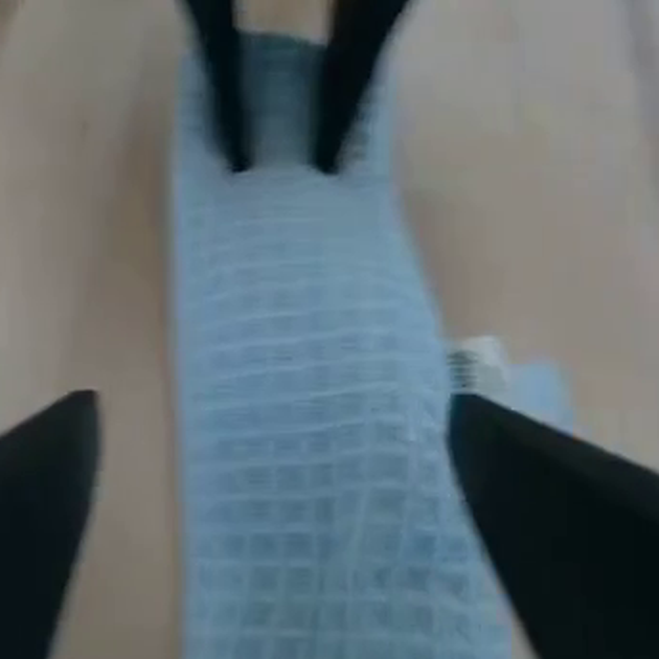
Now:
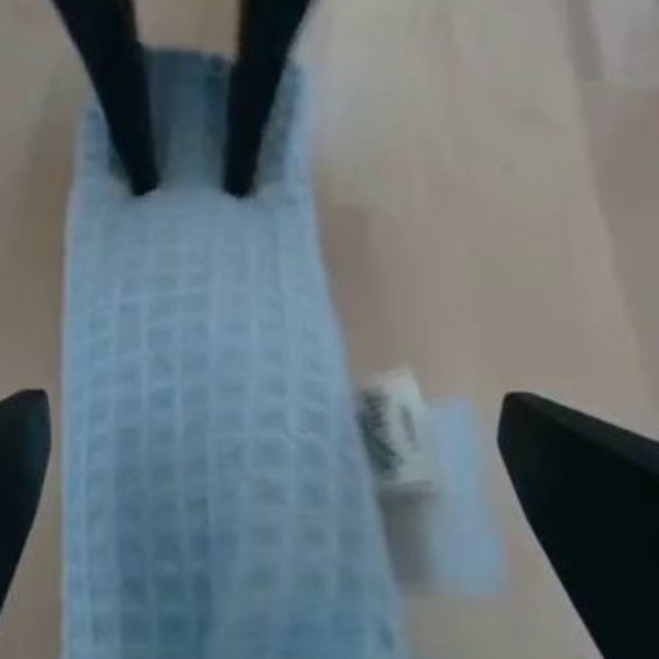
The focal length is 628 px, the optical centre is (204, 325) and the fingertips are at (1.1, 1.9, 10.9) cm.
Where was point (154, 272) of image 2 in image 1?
[255, 244]
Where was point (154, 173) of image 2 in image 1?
[249, 150]
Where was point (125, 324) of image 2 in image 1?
[231, 292]
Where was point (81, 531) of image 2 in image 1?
[206, 497]
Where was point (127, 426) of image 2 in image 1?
[248, 390]
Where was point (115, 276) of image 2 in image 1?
[220, 248]
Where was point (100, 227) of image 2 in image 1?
[202, 200]
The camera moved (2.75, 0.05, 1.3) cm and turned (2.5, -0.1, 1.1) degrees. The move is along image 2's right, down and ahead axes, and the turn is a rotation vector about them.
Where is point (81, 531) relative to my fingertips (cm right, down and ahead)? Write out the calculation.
Match in image 1: (206, 497)
Lens distortion: small
Corrected for the turn = (206, 497) rotated by (-2.5, 0.1, -1.1) degrees = (211, 527)
Shift in x = 211 - 81 = 130 px
Pixels from centre = 211 - 204 = 7 px
Depth = (focal length * move right - pixels from centre * move ahead) / shift = (628 * 2.75 - 7 * 1.3) / 130 = (1727 - 9.1) / 130 = 1717.9 / 130 = 13.2 cm
Right of the camera = (x - centre x) * depth / focal length = (81 - 204) * 13.2 / 628 = -2.6 cm
Down from the camera = (y - centre y) * depth / focal length = (531 - 325) * 13.2 / 628 = 4.3 cm
Offset = (right, down, depth) - fingertips = (-2.6, 4.3, 13.2) - (1.1, 1.9, 10.9) = (-3.7, 2.4, 2.3) cm
Is that point where the fingertips would close? no
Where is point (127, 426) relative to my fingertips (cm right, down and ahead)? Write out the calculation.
Match in image 1: (248, 390)
Lens distortion: small
Corrected for the turn = (248, 390) rotated by (-2.5, 0.1, -1.1) degrees = (251, 417)
Shift in x = 251 - 127 = 124 px
Pixels from centre = 251 - 204 = 47 px
Depth = (focal length * move right - pixels from centre * move ahead) / shift = (628 * 2.75 - 47 * 1.3) / 124 = (1727 - 61.1) / 124 = 1665.9 / 124 = 13.4 cm
Right of the camera = (x - centre x) * depth / focal length = (127 - 204) * 13.4 / 628 = -1.6 cm
Down from the camera = (y - centre y) * depth / focal length = (426 - 325) * 13.4 / 628 = 2.2 cm
Offset = (right, down, depth) - fingertips = (-1.6, 2.2, 13.4) - (1.1, 1.9, 10.9) = (-2.7, 0.3, 2.5) cm
Is that point where the fingertips would close? no
